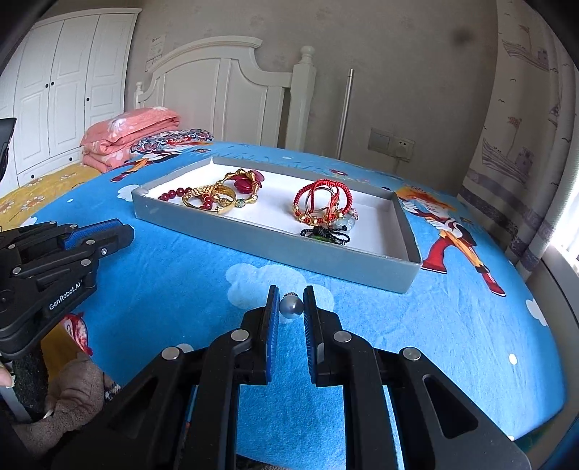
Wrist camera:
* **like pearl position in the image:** 291,307
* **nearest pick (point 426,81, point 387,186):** point 387,186
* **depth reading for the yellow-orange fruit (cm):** Not visible.
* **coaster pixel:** Not in this picture.
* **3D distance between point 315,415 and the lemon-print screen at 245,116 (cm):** Not in view.
